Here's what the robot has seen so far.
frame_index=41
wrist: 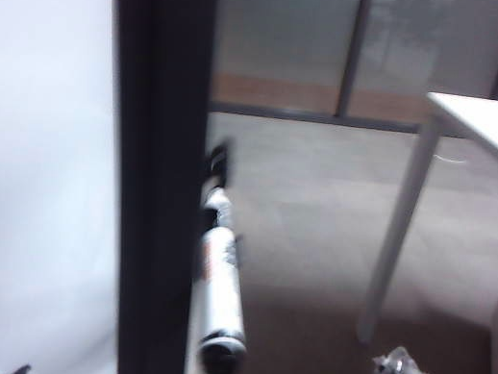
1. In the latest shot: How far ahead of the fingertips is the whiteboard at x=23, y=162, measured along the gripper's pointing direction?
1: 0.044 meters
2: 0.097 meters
2
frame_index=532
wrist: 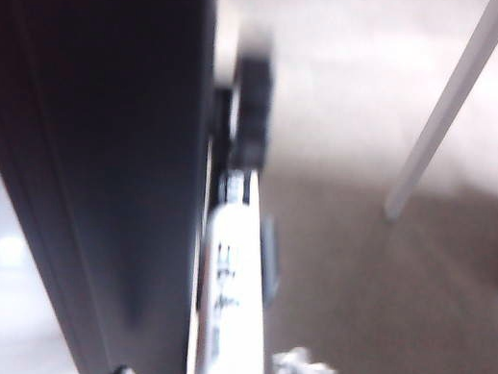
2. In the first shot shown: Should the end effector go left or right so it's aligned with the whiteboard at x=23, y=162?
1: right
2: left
2
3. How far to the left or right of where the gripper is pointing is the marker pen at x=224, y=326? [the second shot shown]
0.004 meters right
